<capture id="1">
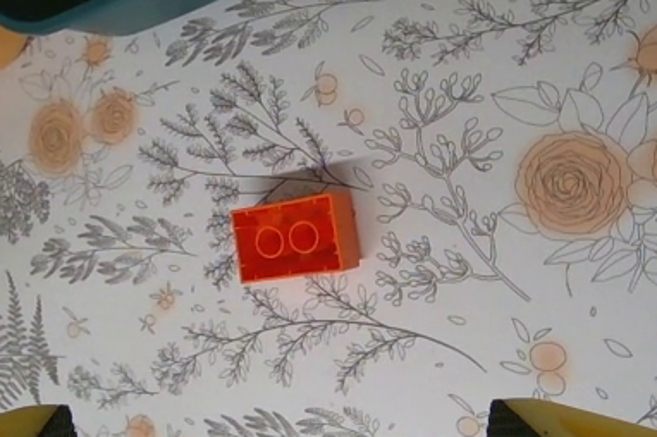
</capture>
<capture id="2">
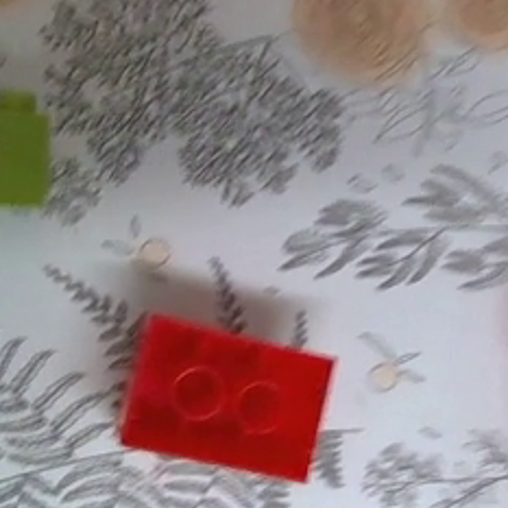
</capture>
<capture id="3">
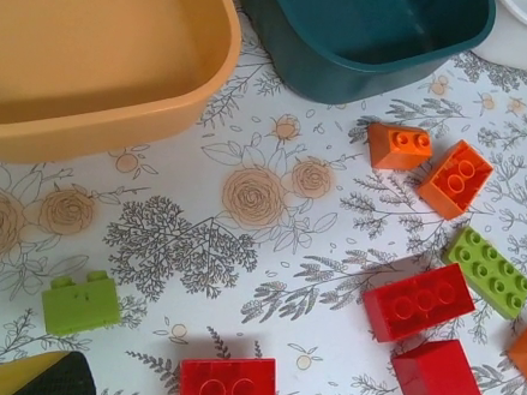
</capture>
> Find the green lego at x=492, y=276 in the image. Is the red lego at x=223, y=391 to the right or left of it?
Left.
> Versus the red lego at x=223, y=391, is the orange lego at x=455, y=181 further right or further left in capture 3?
Right.
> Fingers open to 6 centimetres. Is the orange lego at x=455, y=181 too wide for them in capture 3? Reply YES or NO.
NO.
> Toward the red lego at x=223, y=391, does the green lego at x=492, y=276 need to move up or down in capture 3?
Down.
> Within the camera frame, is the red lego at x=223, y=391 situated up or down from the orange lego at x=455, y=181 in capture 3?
Down.
